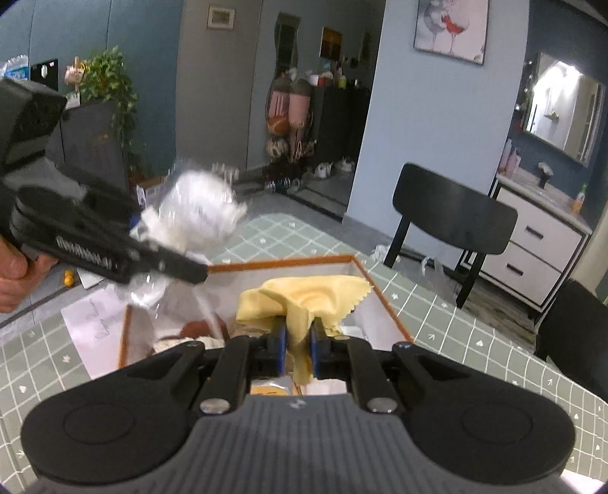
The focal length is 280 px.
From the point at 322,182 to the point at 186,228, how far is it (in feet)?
9.299

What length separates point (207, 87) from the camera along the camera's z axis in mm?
1921

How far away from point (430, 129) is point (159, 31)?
1950 millimetres

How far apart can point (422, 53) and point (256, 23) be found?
1.490 meters

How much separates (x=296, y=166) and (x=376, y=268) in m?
2.433

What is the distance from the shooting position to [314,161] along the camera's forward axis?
2958mm

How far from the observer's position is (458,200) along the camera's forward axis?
75.6cm

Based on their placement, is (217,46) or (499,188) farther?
(217,46)

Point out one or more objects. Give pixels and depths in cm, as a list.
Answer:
- yellow cloth (304, 295): 14.9 cm
- green checked cloth (437, 334): 44.1 cm
- orange box (384, 304): 33.3 cm
- white cabinet (532, 243): 138.3 cm

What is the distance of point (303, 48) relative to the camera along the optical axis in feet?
7.829

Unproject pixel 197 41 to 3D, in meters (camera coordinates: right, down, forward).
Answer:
(-0.779, -1.635, 1.602)

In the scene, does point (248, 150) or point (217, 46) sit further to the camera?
point (248, 150)

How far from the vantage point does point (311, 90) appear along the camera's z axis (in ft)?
8.338

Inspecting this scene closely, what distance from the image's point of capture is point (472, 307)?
5.211 feet

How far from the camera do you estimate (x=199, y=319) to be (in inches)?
14.84

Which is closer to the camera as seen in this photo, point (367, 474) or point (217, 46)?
point (367, 474)

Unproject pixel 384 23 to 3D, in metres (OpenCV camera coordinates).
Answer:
(0.549, -1.518, 1.323)

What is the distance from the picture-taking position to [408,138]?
5.374ft
